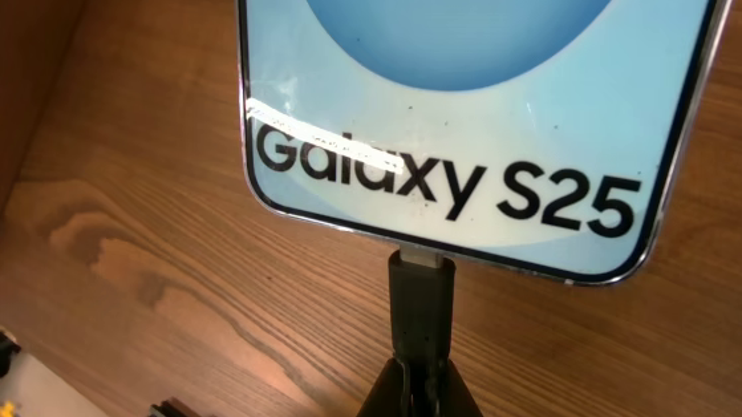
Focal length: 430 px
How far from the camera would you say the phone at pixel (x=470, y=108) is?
64 mm
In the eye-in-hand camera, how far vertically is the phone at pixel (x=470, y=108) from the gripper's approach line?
up 59 mm
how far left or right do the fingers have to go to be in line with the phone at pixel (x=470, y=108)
right 8 mm
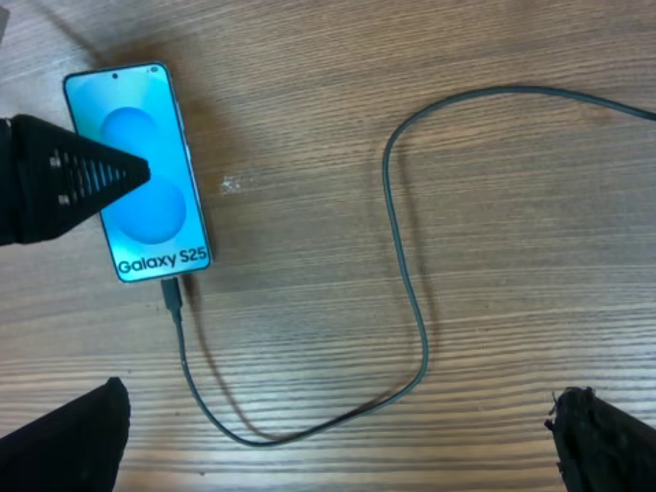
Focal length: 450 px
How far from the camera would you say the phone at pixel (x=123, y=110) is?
293 mm
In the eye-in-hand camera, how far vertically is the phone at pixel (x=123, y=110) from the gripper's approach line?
up 31 mm
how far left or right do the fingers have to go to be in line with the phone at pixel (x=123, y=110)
left 147 mm
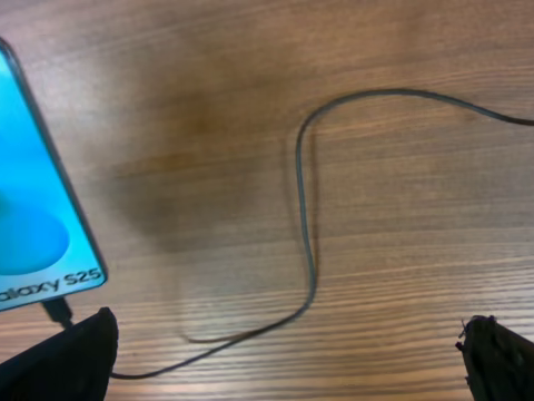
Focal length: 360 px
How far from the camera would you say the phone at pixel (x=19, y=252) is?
184 mm
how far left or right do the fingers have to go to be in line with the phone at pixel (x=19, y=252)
left 140 mm
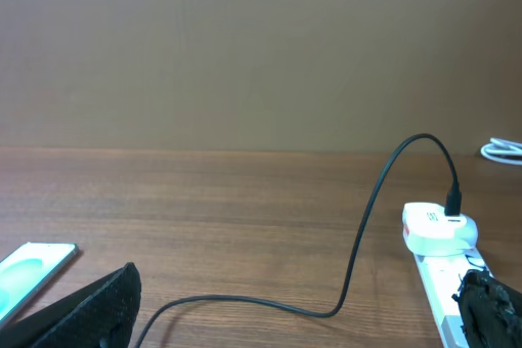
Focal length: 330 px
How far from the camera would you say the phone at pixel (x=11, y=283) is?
329 mm
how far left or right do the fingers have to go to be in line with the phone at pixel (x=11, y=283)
left 290 mm
